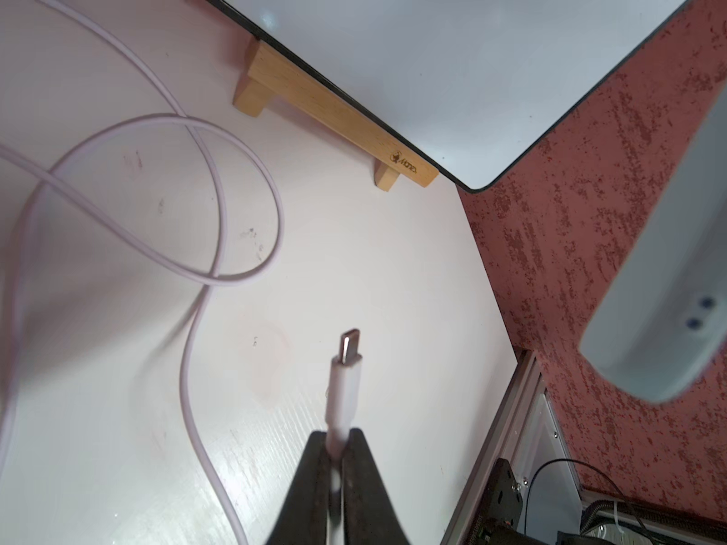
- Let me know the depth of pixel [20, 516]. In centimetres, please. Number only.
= 11.8
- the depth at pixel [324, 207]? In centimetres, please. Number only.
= 27.3
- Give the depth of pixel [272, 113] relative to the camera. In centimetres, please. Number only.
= 25.0
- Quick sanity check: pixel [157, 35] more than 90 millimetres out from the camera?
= Yes
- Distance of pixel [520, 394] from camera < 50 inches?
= Yes
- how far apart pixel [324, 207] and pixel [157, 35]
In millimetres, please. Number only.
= 161
